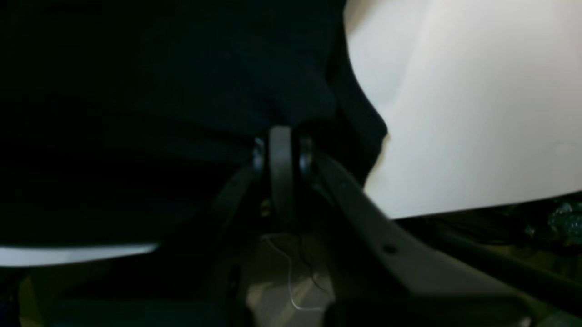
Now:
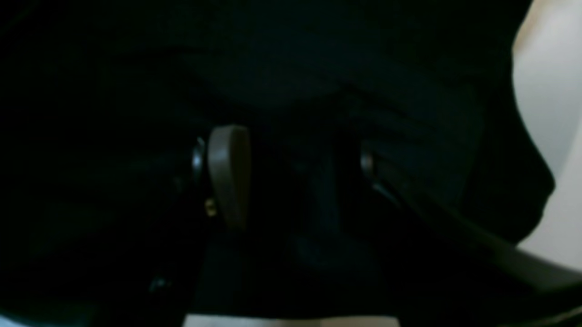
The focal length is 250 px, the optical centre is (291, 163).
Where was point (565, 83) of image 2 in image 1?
[391, 18]
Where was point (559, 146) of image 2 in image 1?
[394, 66]
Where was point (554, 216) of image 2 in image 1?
[400, 119]
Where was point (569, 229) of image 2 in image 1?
[414, 129]
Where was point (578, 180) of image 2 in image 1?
[414, 92]
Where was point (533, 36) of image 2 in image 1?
out of view
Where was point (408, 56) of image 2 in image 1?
out of view
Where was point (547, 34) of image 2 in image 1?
out of view
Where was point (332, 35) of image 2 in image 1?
out of view
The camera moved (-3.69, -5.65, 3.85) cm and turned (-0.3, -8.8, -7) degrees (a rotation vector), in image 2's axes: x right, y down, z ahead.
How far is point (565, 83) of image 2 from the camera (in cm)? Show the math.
In image 1: (391, 18)
Lens distortion: too large to triangulate
Depth: about 13.8 cm
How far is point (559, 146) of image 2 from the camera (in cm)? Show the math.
In image 1: (394, 66)
Lens distortion: small
Without the rotation = (394, 66) rotated by (0.3, 8.8, 7) degrees = (455, 73)
Shift in x = 455 - 559 = -104 px
Pixels from centre = 455 - 291 = 164 px
Depth = (focal length * move right - pixels from centre * move ahead) / shift = (250 * (-3.69) - 164 * 3.85) / (-104) = (-922.5 - 631.4) / (-104) = -1553.9 / (-104) = 14.9 cm
